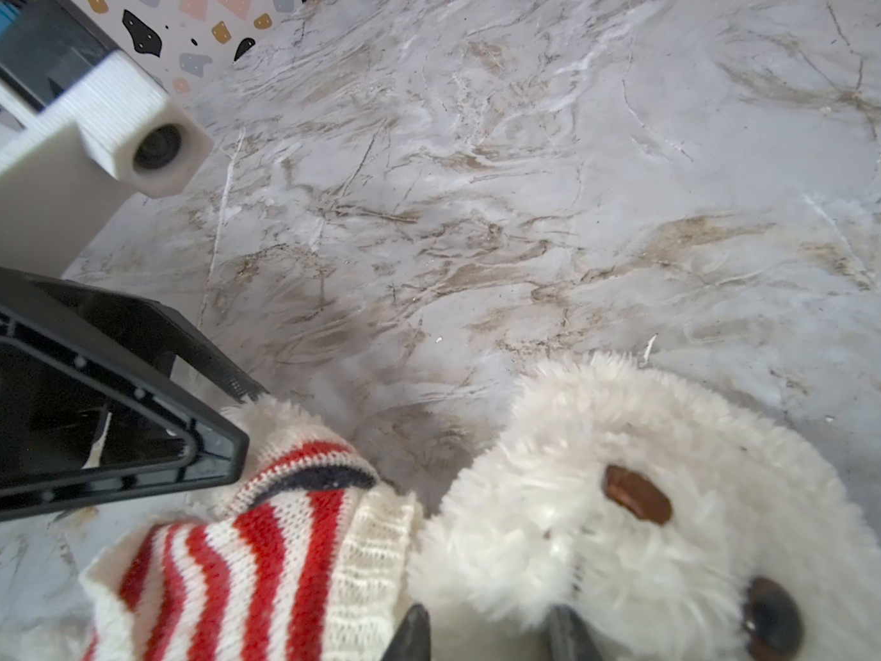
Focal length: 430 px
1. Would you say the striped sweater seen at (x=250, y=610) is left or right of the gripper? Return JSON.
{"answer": "left"}
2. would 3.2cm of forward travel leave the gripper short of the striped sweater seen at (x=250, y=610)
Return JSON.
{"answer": false}
